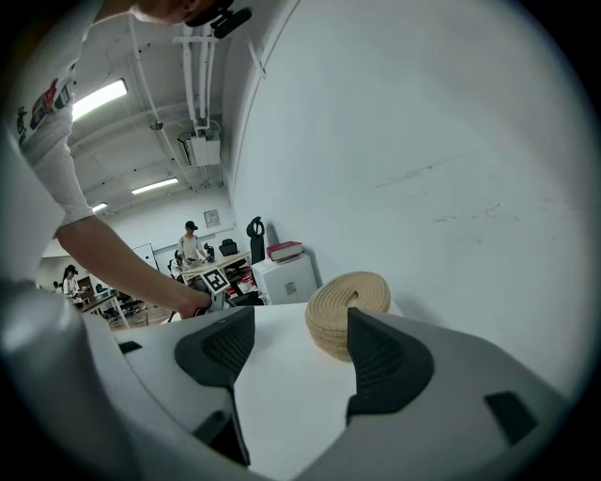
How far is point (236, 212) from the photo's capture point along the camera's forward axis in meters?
3.661

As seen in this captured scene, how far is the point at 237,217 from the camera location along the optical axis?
3656mm

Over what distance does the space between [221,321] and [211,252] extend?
4.301 metres

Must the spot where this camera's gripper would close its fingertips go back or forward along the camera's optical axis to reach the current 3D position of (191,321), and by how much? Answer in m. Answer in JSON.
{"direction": "back", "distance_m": 0.045}

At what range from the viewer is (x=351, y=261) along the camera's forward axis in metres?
0.533

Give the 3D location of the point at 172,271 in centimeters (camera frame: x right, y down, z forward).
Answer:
(-363.7, 84.4, 325.5)

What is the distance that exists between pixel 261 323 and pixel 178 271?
4422mm

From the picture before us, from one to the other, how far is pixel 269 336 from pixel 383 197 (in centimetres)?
48.6

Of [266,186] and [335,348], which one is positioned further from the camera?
[266,186]

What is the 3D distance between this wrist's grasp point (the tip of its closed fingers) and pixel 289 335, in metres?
0.274

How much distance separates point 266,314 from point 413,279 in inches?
18.16

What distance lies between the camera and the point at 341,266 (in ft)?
1.942

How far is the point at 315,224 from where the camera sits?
2.229 ft

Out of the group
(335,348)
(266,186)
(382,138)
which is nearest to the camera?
(335,348)

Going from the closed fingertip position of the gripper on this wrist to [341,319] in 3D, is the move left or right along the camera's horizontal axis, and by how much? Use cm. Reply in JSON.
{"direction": "right", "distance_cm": 8.2}

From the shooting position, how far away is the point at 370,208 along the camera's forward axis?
0.399 meters

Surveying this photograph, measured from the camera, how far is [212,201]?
14.369ft

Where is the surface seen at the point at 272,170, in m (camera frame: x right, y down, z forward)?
(-0.180, -0.509, 0.936)

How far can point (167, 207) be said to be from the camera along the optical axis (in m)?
3.623

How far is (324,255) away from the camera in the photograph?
680mm

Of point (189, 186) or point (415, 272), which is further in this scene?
point (189, 186)

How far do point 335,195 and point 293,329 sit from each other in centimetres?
46.4

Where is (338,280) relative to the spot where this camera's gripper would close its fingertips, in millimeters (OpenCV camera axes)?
(113, 48, 248)

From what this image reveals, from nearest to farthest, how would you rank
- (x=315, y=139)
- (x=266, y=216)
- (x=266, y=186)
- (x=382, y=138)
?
(x=382, y=138) → (x=315, y=139) → (x=266, y=186) → (x=266, y=216)

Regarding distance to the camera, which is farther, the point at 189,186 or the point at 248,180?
the point at 189,186

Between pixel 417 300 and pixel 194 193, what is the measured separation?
18.580ft

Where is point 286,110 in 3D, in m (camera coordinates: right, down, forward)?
(-0.058, -0.687, 0.580)
